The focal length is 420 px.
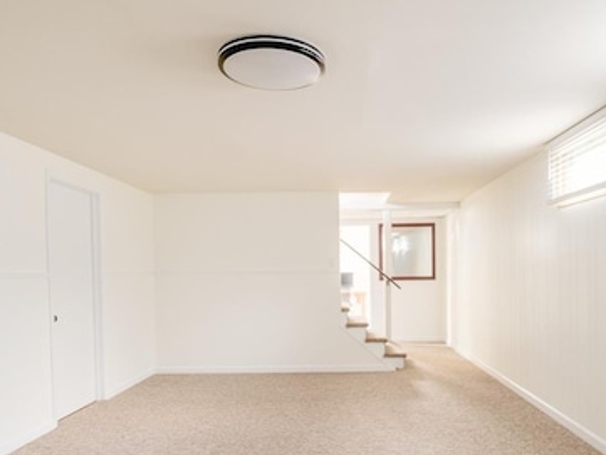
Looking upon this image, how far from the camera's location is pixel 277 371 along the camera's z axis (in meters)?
5.14

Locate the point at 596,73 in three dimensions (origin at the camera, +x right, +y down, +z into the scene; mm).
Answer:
(1510, -779, 2077)

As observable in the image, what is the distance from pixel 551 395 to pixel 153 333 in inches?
178

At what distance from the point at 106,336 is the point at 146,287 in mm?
1006

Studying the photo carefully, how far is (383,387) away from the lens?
427 cm

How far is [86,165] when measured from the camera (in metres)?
4.16

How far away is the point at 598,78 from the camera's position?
2.13 meters

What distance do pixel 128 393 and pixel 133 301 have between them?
1.03 meters

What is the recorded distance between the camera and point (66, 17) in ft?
5.98

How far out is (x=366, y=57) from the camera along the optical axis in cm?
201

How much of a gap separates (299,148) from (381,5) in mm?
1881

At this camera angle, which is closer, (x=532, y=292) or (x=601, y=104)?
(x=601, y=104)

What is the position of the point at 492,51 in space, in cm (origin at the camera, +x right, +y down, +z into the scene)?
(87, -78, 190)

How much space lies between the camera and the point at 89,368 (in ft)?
13.5

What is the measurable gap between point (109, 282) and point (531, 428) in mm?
4147

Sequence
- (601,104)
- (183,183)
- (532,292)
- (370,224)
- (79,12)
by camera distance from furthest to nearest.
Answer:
(370,224), (183,183), (532,292), (601,104), (79,12)

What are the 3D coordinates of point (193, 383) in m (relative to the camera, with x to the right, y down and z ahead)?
(-1.21, 1.80, 4.74)

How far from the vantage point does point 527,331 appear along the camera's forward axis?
365 centimetres

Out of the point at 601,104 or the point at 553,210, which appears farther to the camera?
the point at 553,210

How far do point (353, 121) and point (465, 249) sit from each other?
12.1ft

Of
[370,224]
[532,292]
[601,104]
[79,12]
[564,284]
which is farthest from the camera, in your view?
[370,224]

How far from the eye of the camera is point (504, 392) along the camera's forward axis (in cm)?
388

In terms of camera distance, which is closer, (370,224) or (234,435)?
(234,435)
